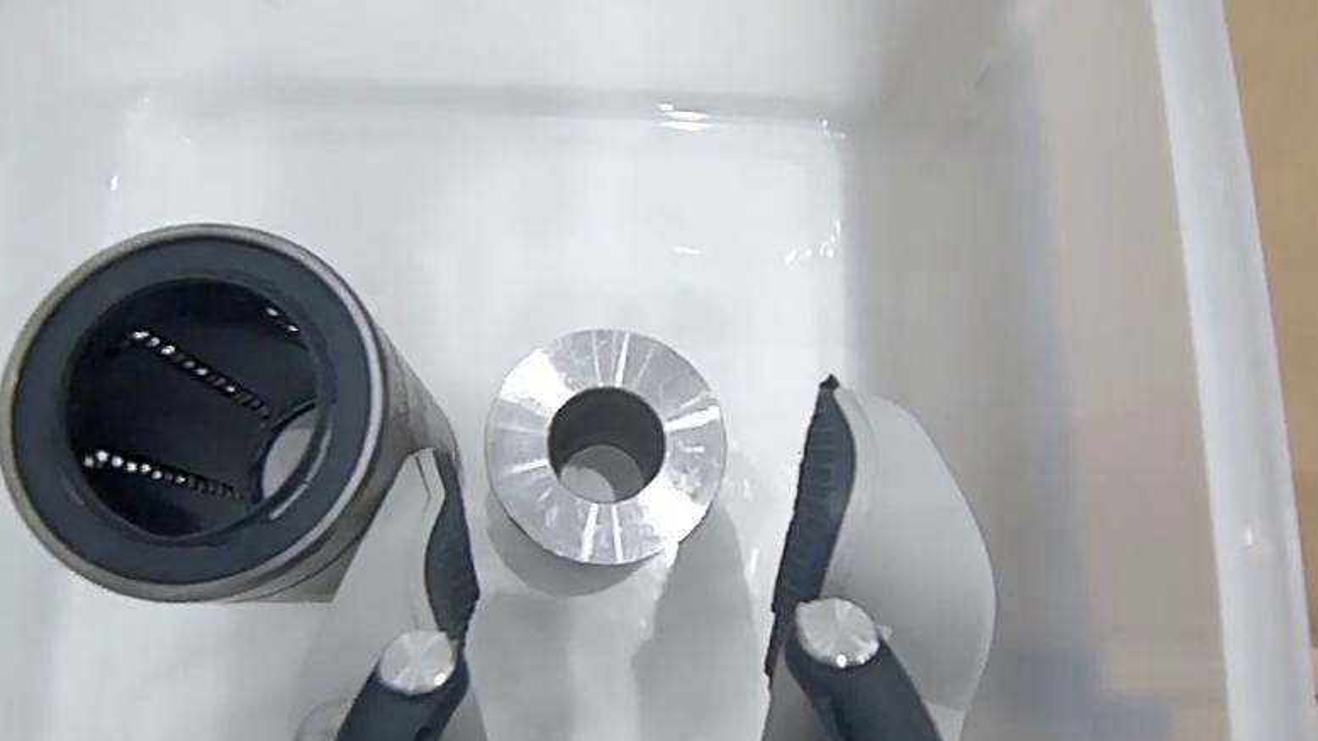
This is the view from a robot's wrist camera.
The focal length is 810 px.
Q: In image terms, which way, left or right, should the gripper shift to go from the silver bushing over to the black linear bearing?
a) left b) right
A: a
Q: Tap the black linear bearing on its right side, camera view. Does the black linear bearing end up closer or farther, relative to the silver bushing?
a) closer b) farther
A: b
